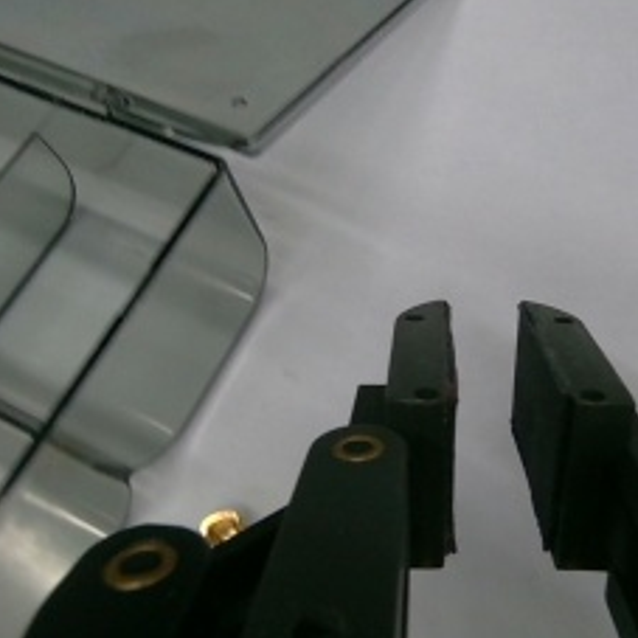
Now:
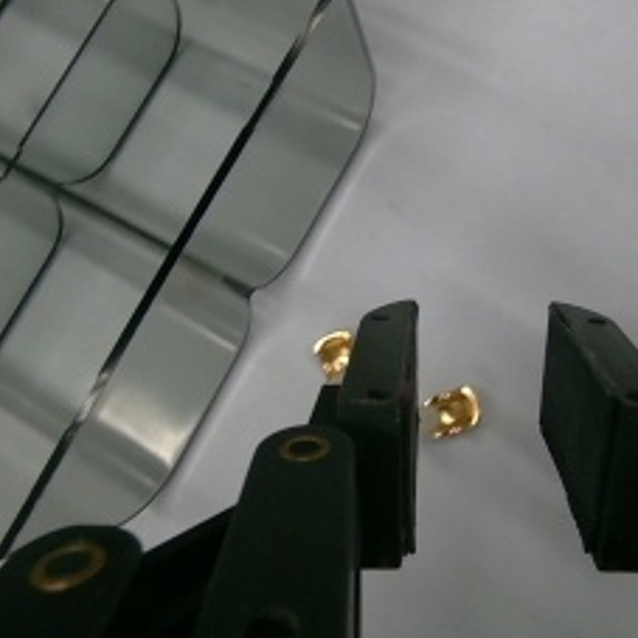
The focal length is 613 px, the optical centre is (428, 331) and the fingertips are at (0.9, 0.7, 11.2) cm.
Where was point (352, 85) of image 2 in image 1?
[245, 253]
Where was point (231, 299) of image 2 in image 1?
[108, 481]
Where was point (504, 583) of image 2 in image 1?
out of view
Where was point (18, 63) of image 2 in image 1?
out of view
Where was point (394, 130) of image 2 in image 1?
[290, 297]
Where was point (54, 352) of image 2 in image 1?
out of view
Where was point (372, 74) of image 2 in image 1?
[263, 243]
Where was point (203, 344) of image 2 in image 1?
[72, 532]
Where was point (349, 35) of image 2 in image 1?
[235, 209]
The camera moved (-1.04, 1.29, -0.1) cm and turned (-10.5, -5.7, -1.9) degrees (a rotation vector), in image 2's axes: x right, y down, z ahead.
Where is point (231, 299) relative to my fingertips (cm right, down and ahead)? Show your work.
In image 1: (108, 481)
Lens distortion: small
With the camera's turn undone = (108, 481) rotated by (10.5, 5.7, 1.9) degrees = (186, 353)
Parallax in y = 353 - 299 = 54 px
Pixels from centre = 353 - 331 = 22 px
Depth = (focal length × move down - pixels from centre × move ahead) / parallax = (613 × 1.29 - 22 × (-0.1)) / 54 = (790.77 - (-2.2)) / 54 = 792.97 / 54 = 14.7 cm
Right of the camera = (x - centre x) × depth / focal length = (231 - 428) × 14.7 / 613 = -4.7 cm
Down from the camera = (y - centre y) × depth / focal length = (299 - 331) × 14.7 / 613 = -0.8 cm
Offset = (right, down, depth) - fingertips = (-4.7, -0.8, 14.7) - (0.9, 0.7, 11.2) = (-5.6, -1.5, 3.5) cm
Would closing now pinch that exact spot? no
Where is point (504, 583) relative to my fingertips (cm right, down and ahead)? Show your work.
In image 1: out of view, so can't triangulate
Depth ≈ 13.3 cm
Right of the camera = (x - centre x) × depth / focal length = (504 - 428) × 13.3 / 613 = 1.6 cm
Down from the camera = (y - centre y) × depth / focal length = (583 - 331) × 13.3 / 613 = 5.5 cm
Offset = (right, down, depth) - fingertips = (1.6, 5.5, 13.3) - (0.9, 0.7, 11.2) = (0.7, 4.8, 2.1) cm
Would closing now pinch that exact spot? no
